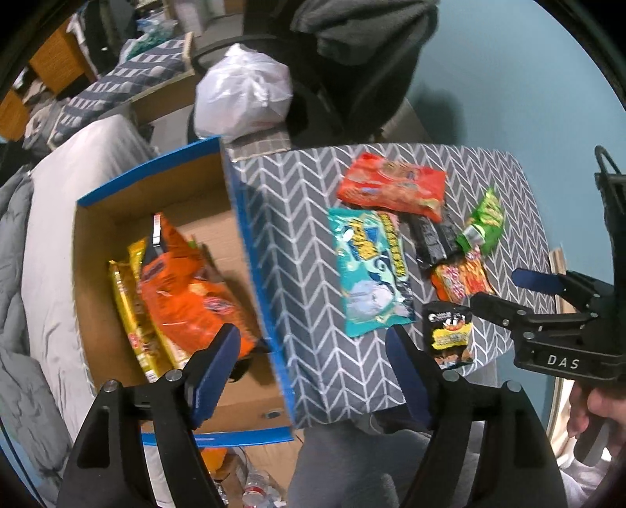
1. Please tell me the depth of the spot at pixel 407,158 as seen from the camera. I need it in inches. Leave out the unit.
13.3
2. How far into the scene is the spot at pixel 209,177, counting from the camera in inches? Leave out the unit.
10.5
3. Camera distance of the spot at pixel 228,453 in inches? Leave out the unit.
31.7
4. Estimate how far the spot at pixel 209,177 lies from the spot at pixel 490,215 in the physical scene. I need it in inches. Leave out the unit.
15.5
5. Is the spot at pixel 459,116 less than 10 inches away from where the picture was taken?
No.
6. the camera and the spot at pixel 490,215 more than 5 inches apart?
Yes.
